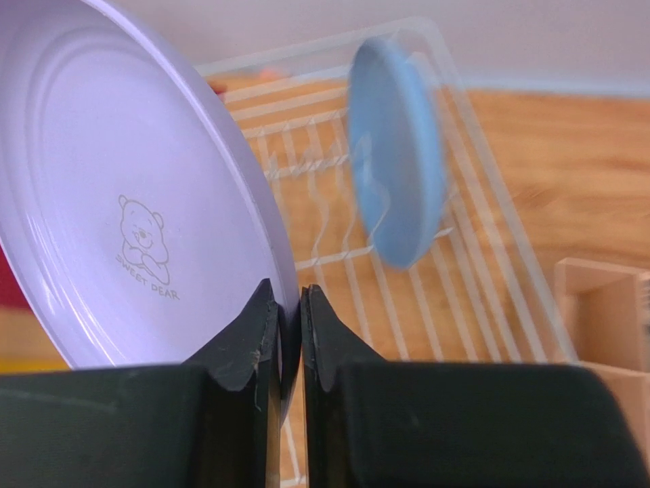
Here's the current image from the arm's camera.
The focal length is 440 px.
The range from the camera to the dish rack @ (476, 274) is 46.8 cm.
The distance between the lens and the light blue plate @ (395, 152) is 38.2 cm.
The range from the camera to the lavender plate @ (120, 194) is 18.1 cm.
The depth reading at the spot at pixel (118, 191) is 18.0 cm.
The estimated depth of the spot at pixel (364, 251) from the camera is 47.9 cm.
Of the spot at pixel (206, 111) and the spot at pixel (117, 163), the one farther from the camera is the spot at pixel (117, 163).
